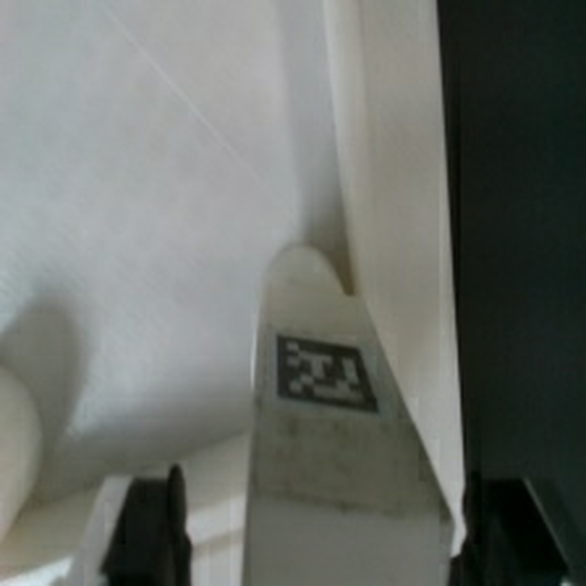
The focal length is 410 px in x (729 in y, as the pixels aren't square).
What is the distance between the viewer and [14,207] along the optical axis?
138mm

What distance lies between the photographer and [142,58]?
0.132 m

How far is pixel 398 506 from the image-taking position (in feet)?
0.210

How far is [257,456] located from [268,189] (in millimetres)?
80

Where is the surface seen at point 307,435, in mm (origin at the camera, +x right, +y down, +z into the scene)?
(2, 15, 74)

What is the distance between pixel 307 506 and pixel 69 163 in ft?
0.374

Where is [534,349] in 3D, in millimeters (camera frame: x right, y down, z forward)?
(90, 13, 158)

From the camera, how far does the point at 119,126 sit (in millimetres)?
135

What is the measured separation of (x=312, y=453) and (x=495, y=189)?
0.357 ft

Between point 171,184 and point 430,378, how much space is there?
9.1 cm

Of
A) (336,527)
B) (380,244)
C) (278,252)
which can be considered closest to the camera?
(336,527)

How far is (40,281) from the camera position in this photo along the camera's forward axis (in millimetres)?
142

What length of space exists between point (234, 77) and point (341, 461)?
0.089 m

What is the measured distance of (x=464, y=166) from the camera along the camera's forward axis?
0.146 m

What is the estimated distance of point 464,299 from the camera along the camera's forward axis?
15.3cm

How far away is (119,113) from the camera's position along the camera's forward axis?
0.134 metres

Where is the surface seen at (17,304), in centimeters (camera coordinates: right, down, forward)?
(-9.7, 0.3, 14.3)

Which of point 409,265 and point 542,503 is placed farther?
point 409,265

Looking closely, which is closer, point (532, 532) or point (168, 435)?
point (532, 532)

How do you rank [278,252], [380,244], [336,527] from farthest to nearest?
[278,252], [380,244], [336,527]

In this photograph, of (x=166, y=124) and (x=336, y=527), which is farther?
(x=166, y=124)

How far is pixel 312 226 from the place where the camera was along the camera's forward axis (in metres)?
0.143
